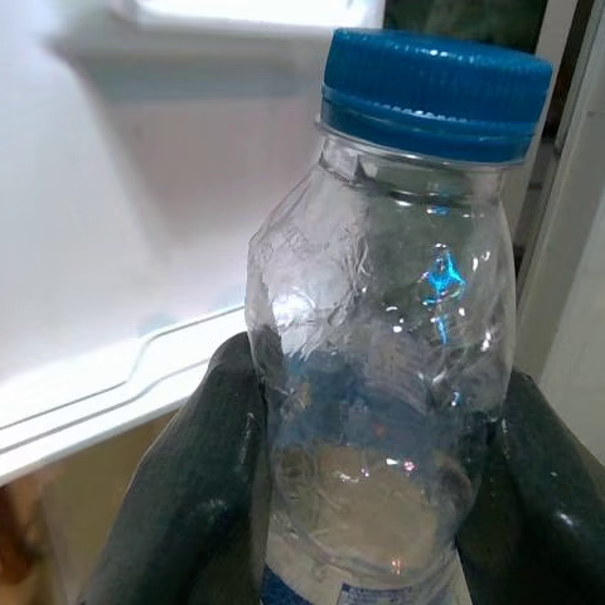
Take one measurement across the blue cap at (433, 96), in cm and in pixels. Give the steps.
True size ≈ 2.7 cm
Endpoints: (324, 76), (540, 116)
Apparent size = √((540 − 324)² + (116 − 76)²) = 220 px
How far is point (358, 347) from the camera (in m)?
0.072
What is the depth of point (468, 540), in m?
0.075
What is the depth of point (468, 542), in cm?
7.5
